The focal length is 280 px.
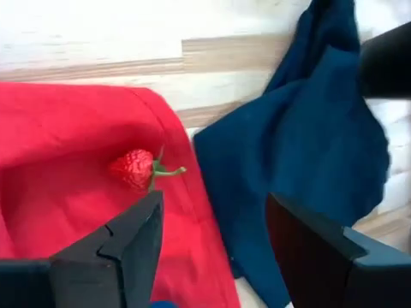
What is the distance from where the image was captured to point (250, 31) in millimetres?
249

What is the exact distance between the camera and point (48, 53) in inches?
7.17

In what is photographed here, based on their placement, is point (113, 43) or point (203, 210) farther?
point (203, 210)

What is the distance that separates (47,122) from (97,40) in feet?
0.242

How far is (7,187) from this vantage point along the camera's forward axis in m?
0.169

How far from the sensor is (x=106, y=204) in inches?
7.97

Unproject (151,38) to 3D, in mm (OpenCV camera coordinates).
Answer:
(-41, -88, 212)

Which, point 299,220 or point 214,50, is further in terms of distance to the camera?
point 214,50

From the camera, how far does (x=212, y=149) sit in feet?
0.750

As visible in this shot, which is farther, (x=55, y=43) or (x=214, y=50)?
(x=214, y=50)

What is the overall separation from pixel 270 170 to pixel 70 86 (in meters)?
0.164

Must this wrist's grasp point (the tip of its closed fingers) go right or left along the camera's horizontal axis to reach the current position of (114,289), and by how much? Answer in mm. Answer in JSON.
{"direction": "left", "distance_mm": 24}

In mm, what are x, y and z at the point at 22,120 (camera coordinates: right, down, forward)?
(-105, -19, 154)

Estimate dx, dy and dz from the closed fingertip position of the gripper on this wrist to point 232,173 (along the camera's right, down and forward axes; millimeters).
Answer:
(16, -4, 117)

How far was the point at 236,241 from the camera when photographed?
9.86 inches

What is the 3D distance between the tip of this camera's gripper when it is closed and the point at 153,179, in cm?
10.0

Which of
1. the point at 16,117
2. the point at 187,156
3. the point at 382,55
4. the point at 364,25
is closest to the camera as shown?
the point at 16,117

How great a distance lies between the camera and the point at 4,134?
0.492 ft

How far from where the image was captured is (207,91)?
0.775ft

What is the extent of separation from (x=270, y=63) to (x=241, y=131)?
8.2 cm

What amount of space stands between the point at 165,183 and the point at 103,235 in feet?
0.512

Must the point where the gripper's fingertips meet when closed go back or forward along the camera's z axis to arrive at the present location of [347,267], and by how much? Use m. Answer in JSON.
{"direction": "back", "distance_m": 0.050}

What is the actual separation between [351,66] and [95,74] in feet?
0.761

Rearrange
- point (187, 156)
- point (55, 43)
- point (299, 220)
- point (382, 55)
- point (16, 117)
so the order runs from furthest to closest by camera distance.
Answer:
point (382, 55) > point (187, 156) > point (55, 43) > point (16, 117) > point (299, 220)

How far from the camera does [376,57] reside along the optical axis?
28.4cm

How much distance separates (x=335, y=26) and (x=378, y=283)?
0.828 ft

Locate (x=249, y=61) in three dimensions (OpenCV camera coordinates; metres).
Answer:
(0.039, -0.083, 0.252)
